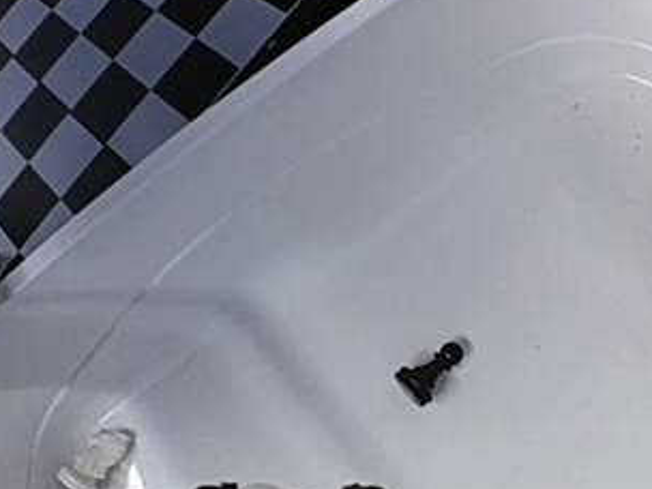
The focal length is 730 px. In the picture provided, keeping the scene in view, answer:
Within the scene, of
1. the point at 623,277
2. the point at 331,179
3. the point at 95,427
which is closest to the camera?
the point at 623,277

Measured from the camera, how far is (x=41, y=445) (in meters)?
0.279

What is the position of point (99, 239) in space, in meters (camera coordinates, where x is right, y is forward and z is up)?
(-0.073, 0.229, 0.001)

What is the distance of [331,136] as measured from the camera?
247 millimetres

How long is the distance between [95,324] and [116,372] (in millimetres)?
31

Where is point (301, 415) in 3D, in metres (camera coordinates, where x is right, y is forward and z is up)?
(-0.009, 0.265, -0.063)

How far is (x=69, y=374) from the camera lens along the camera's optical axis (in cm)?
27.3

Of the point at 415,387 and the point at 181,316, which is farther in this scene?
the point at 181,316

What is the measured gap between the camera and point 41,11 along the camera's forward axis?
0.358m

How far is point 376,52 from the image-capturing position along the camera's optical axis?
22.6cm

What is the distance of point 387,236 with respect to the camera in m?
0.275

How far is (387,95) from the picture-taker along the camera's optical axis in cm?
24.4

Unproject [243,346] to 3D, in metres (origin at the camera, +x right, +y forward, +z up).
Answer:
(-0.032, 0.280, -0.040)

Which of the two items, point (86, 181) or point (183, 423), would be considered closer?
point (183, 423)

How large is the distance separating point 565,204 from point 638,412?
7.9cm

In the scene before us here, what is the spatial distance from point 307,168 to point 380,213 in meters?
0.039

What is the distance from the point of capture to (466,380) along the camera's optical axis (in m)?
0.250

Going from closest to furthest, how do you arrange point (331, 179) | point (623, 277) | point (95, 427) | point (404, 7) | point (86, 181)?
point (404, 7), point (623, 277), point (331, 179), point (95, 427), point (86, 181)

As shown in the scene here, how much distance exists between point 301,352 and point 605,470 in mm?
118

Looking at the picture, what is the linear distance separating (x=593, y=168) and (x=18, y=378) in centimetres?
22.7

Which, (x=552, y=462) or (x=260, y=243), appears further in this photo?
(x=260, y=243)

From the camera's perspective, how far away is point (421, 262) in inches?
10.54

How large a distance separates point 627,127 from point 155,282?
18.3 cm
